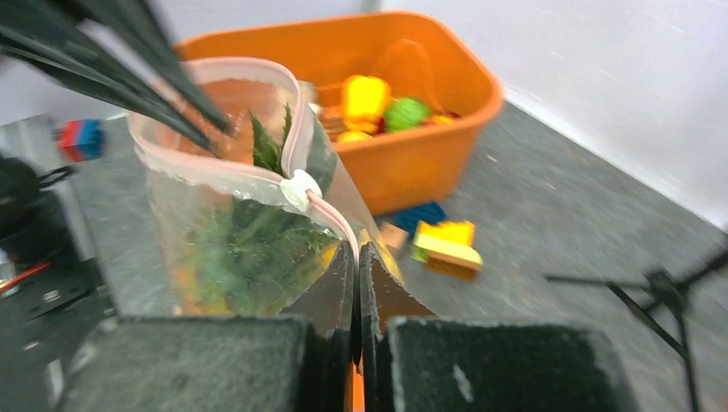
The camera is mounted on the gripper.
What depth would a depth sensor at the camera report for the point at (290, 159)? Reply in plain English.
Answer: Around 6.7 inches.
What depth would a depth sensor at the camera report for the point at (75, 84)? Reply in plain English.
Answer: Around 6.0 inches.
What depth would a depth sensor at the camera report for the point at (485, 172)? Reply in plain English.
Answer: Around 22.8 inches.
What depth would a depth sensor at the camera report for the point at (685, 362)? Reply in plain English.
Answer: Around 14.7 inches.
What depth would a depth sensor at the camera report for the point at (483, 316)? Reply in plain English.
Answer: Around 17.0 inches.
What depth would a depth sensor at the camera report for the point at (188, 118)? Reply in plain English.
Answer: Around 5.7 inches.
